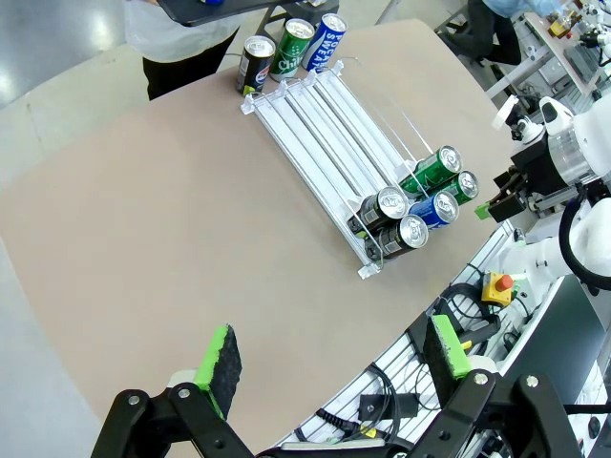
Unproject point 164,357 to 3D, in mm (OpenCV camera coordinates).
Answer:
(-206, 183, 459)

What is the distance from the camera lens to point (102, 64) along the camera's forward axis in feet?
4.680

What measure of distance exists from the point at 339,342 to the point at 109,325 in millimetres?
364

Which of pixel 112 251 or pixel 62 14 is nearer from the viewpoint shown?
pixel 112 251

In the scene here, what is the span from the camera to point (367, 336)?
0.567 m

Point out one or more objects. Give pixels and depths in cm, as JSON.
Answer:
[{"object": "table", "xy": [144, 238], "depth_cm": 49.1}]

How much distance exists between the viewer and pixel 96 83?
139.6 centimetres

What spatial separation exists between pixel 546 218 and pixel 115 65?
111.84 inches

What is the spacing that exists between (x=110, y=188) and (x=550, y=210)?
261.7 cm

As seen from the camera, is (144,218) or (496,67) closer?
(144,218)

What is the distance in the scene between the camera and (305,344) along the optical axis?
20.86 inches

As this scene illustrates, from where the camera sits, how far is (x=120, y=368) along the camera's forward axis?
1.419 feet

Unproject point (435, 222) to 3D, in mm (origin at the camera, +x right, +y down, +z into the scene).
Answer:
(209, -17, 524)

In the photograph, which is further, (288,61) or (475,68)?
(475,68)

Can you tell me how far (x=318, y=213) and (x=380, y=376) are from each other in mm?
376

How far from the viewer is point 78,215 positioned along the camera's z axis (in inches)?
18.26

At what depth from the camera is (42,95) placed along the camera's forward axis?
1281 mm

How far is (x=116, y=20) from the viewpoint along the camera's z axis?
151.0 cm
